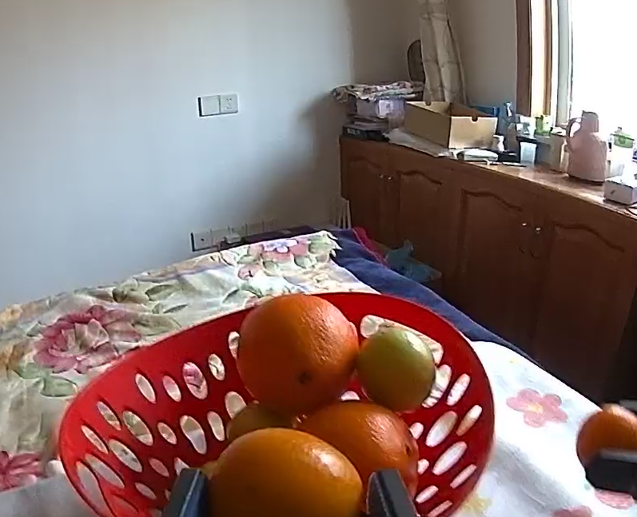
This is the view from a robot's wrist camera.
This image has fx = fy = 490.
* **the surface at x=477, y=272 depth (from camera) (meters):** 1.69
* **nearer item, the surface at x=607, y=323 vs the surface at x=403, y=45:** surface at x=607, y=323
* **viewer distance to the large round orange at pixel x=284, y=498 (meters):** 0.10
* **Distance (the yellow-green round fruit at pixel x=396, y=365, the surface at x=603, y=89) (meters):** 1.83
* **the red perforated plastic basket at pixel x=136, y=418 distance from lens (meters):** 0.29
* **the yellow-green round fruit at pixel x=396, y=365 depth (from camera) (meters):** 0.28
